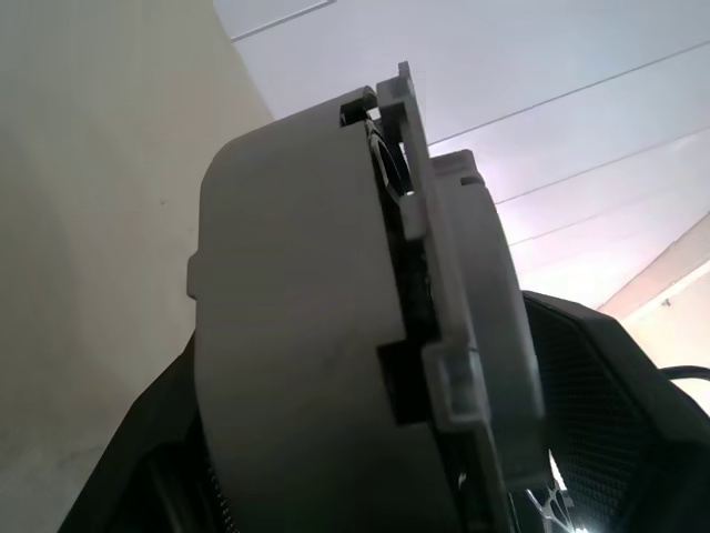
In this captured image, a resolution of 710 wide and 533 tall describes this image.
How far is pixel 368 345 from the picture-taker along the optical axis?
0.060 meters

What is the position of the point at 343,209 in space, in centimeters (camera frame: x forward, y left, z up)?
(6.7, 0.2, 0.9)

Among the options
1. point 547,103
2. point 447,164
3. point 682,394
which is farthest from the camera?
point 547,103

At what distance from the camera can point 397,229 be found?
0.221 ft

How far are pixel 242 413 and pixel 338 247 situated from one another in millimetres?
28

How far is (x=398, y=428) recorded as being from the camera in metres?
0.059

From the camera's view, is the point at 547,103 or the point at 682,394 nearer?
the point at 682,394

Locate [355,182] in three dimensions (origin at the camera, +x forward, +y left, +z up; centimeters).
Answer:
(6.8, 0.0, 1.3)

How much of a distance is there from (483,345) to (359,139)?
0.124 feet

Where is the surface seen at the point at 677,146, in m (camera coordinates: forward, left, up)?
(0.889, -0.664, 0.253)

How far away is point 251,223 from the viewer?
7.0cm

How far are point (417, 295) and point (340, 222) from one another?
1.6 centimetres

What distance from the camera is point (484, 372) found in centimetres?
6.6

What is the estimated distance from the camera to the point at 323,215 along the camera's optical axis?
0.067 m

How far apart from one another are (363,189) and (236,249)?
22mm

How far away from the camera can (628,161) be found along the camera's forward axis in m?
0.899

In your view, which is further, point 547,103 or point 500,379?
point 547,103

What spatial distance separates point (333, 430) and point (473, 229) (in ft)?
0.132

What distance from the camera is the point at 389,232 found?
0.215 ft

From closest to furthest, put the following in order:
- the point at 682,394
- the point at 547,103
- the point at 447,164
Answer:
the point at 682,394
the point at 447,164
the point at 547,103

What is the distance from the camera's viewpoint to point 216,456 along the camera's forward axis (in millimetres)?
62

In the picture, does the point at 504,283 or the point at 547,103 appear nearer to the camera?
the point at 504,283

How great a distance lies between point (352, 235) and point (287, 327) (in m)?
0.016
